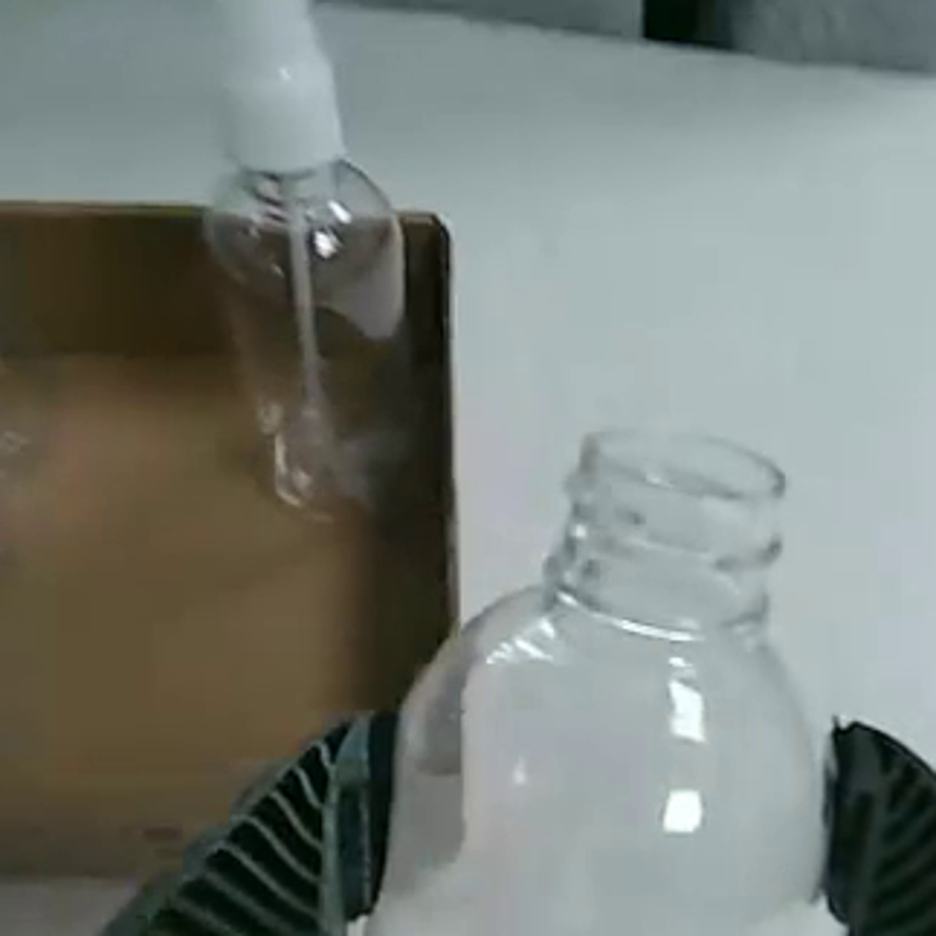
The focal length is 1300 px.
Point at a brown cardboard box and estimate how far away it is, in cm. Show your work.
Position in the image: (178, 627)
Edges: (62, 207), (62, 873)
Apparent size = 873 − 207 = 666 px
Physical size ≈ 15.8 cm
Distance from the camera = focal length × physical size / apparent size = 1300 × 15.8 / 666 = 30.8 cm
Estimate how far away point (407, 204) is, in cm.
41.7
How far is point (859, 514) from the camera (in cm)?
37.4
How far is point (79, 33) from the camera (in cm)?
44.2
